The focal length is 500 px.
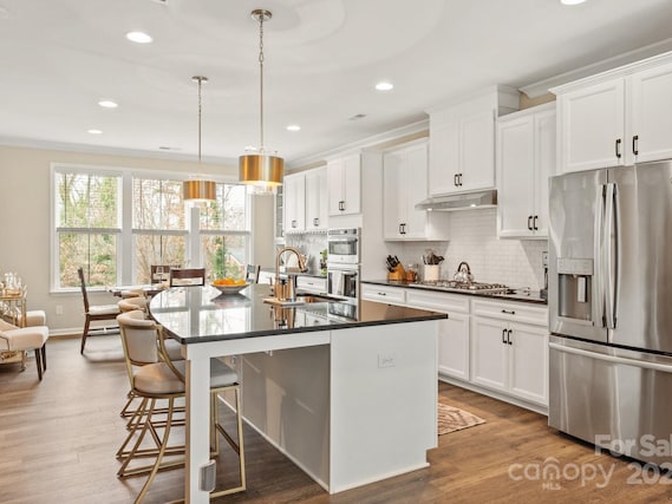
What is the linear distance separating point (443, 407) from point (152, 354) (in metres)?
2.41

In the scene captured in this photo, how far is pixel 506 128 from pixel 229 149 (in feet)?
14.3

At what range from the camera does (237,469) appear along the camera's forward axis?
2906 mm

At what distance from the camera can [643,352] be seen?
9.77ft

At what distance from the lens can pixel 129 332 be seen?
104 inches

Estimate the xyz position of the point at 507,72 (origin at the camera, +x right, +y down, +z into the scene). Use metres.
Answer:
(1.43, -1.50, 4.18)

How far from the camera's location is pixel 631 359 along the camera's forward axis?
302 centimetres

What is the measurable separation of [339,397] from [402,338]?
50 centimetres

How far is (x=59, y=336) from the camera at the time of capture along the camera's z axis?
7.11 m

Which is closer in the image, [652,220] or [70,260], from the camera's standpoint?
[652,220]

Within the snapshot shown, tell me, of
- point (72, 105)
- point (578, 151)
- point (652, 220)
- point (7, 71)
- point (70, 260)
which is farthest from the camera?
point (70, 260)

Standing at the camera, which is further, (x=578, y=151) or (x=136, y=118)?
(x=136, y=118)

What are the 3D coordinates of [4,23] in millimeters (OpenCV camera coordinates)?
(-2202, -1520, 3341)

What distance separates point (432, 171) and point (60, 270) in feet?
18.2

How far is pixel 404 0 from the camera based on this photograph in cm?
299

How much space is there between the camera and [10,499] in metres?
2.58

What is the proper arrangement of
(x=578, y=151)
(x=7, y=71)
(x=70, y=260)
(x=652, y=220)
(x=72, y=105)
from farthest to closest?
1. (x=70, y=260)
2. (x=72, y=105)
3. (x=7, y=71)
4. (x=578, y=151)
5. (x=652, y=220)

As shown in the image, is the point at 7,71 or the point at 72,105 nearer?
the point at 7,71

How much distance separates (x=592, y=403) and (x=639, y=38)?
252cm

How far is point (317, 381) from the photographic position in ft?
9.02

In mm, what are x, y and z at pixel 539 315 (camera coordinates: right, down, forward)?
(1543, 484, 3799)

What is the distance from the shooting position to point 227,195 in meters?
8.54

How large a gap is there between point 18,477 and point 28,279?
493 cm
